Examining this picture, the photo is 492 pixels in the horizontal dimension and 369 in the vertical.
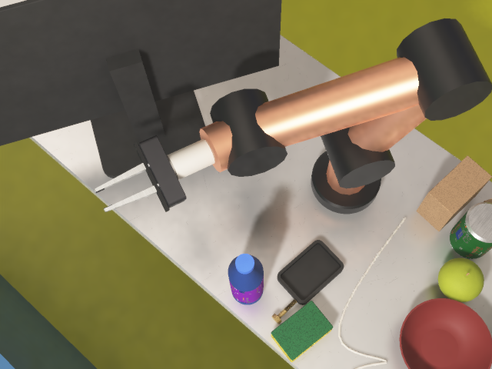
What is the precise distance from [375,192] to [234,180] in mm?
274

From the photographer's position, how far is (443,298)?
1.106 metres

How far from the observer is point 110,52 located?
102.5 centimetres

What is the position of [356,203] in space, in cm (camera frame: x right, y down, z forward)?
(20.6, 3.5, 118.9)

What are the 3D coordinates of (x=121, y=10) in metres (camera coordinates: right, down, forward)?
(-0.184, -0.258, 0.944)

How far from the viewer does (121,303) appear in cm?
188.8

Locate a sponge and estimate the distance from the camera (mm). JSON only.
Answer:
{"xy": [301, 331], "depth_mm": 1102}

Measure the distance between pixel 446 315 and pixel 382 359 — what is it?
0.453 ft

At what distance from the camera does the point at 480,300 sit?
1149 mm

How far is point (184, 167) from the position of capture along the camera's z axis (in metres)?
0.998

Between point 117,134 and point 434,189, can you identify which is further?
point 117,134

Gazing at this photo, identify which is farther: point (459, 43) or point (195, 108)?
point (195, 108)

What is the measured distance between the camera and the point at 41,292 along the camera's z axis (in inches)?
75.06

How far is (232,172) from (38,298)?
3.647ft

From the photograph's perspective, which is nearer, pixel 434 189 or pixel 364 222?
pixel 434 189

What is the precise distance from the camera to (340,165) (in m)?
1.052

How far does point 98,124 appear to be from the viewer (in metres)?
1.293

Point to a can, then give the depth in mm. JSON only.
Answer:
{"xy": [473, 232], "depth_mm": 1084}

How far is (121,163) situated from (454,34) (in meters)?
0.675
